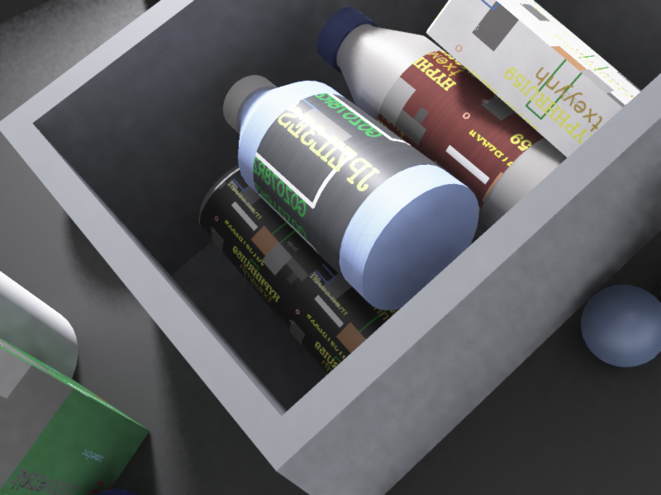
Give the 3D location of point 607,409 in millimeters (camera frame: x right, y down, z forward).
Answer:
(146, 86, 397)

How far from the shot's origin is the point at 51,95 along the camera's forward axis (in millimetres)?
331

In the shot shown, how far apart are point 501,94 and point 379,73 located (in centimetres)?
6.0

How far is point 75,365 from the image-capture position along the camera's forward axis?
0.461 m

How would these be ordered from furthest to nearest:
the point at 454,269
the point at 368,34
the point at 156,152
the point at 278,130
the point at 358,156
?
the point at 156,152 > the point at 368,34 > the point at 278,130 > the point at 358,156 > the point at 454,269

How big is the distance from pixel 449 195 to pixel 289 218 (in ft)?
0.235

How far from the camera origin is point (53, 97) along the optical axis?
1.085 feet

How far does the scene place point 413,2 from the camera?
457 mm

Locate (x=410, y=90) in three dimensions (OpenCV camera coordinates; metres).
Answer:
(0.036, -0.071, 0.338)

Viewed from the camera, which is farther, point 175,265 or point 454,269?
point 175,265

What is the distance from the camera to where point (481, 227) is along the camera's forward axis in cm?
43.4

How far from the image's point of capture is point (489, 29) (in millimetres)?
311

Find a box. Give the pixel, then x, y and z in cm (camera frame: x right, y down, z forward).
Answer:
(534, 67), at (8.3, -7.3, 30.6)

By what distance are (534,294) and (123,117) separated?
0.681 feet

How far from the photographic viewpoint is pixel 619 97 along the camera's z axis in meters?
0.305

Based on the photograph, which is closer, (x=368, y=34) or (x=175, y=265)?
(x=368, y=34)

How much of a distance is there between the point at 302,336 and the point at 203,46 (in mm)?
148

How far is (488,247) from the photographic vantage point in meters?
0.264
